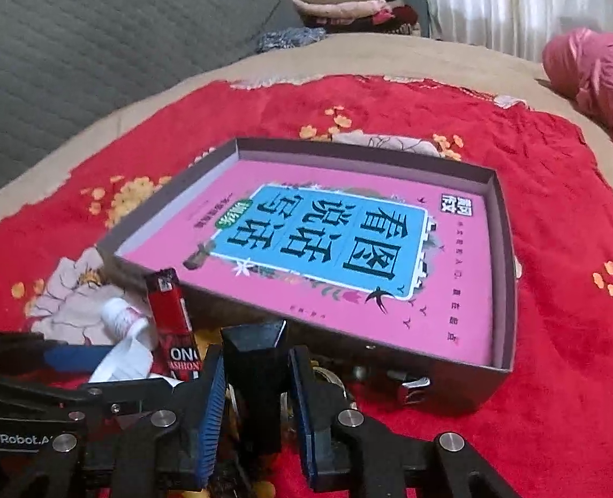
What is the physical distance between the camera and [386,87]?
564mm

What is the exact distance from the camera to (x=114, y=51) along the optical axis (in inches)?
27.18

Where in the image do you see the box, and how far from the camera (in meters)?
[505,277], 0.193 meters

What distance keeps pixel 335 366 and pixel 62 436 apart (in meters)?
0.14

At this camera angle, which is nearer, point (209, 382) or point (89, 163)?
point (209, 382)

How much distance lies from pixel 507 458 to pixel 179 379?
0.20 metres

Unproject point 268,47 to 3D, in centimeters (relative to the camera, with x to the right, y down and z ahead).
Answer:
(-13.4, -87.2, 123.5)

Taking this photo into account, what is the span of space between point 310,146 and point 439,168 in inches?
5.60

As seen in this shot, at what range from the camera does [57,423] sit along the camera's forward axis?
0.08 meters

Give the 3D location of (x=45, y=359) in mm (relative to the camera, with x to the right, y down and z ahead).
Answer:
(-162, 69, 152)

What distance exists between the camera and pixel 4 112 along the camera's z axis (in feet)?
1.50

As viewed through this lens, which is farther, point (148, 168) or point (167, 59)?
point (167, 59)

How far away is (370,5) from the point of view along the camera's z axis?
1.44 m

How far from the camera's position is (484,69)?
0.83m

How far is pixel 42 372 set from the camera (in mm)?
163

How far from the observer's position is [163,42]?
836 millimetres

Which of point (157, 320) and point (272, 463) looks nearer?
point (272, 463)

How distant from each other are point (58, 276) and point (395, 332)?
0.29 m
